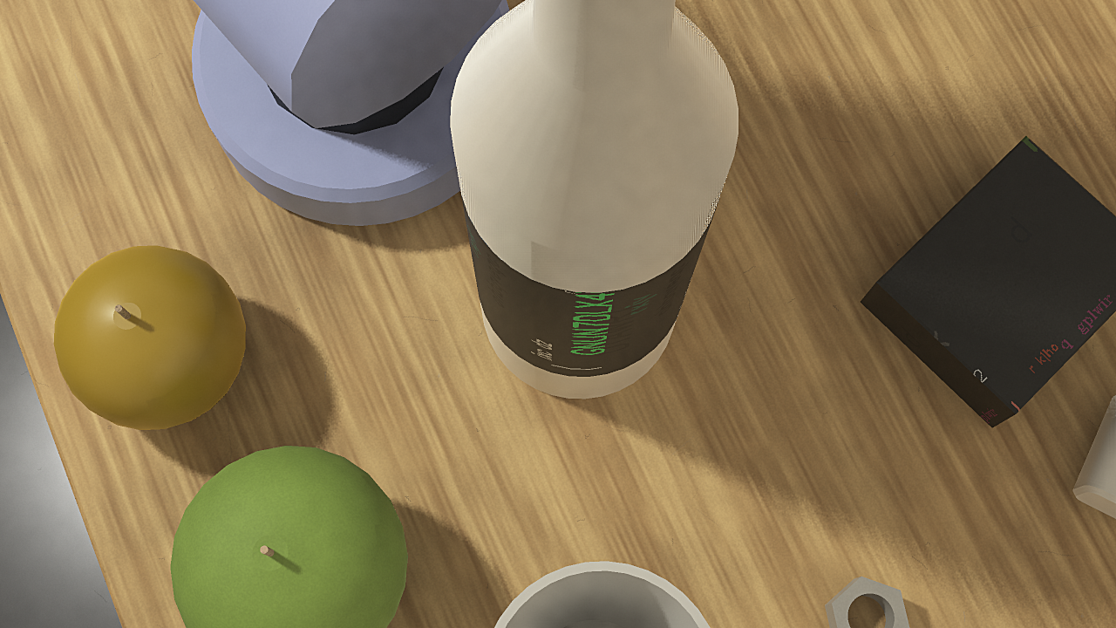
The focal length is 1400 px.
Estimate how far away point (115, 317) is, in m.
0.48
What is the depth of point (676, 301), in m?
0.46
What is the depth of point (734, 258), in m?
0.55
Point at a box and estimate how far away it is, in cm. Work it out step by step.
Location: (1004, 283)
Endpoints: (928, 366), (1093, 196)
Span in pixels = sqrt((1093 - 928)^2 + (366 - 196)^2) = 237 px
Real span: about 8.9 cm
Depth = focal length * real span / span in pixels = 1400 * 8.9 / 237 = 52.6 cm
